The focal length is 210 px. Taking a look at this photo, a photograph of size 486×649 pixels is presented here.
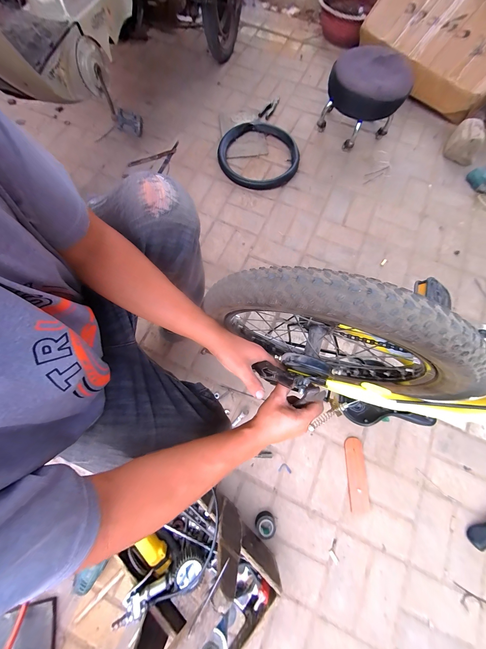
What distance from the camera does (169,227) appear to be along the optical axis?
0.333m

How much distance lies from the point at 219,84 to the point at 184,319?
151.4 cm

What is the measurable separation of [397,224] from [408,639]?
4.202 feet

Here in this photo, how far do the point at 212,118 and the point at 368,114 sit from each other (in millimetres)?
719

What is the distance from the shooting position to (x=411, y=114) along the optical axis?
1041 mm

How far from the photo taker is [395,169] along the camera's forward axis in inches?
38.13

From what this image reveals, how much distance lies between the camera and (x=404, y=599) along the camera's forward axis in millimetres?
551

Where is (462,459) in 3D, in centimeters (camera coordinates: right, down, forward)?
(65.7, 40.4, 63.8)

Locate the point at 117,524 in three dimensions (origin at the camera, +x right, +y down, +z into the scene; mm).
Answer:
(-140, 222, 238)

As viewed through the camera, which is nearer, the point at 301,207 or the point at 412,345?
the point at 412,345

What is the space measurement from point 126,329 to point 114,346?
39mm

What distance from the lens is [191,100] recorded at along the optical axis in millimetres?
1128

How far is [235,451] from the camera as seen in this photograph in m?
0.321

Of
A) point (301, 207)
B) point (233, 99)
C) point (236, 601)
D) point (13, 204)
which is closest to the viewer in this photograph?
point (13, 204)

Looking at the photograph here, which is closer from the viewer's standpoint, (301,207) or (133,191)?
(133,191)

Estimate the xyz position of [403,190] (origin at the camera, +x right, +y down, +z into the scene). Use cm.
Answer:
(69.0, -57.4, 91.7)

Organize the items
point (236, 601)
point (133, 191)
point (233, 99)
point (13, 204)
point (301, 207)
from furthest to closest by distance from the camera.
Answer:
point (233, 99) > point (301, 207) > point (236, 601) > point (133, 191) > point (13, 204)

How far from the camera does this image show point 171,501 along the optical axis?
0.268 m

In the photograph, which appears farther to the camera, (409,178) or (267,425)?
(409,178)

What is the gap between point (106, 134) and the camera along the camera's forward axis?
1.005m

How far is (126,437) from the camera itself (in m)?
0.359

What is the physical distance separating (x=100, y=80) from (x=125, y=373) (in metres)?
1.126

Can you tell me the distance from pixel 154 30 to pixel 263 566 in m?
2.331
